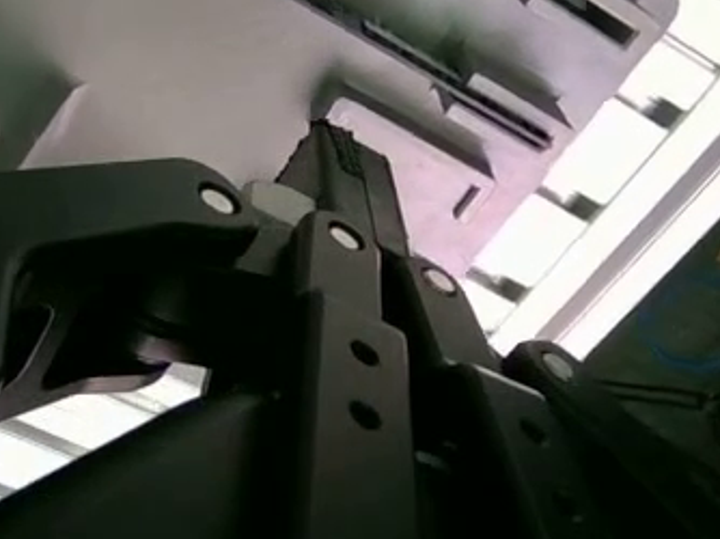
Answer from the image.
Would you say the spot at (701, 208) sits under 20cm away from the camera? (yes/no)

no

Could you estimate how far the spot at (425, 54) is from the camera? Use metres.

0.244m

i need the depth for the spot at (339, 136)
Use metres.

0.165m

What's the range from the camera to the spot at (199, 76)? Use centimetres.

25.6cm

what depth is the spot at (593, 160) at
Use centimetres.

28.7cm

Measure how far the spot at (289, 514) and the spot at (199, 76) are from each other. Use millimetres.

206mm

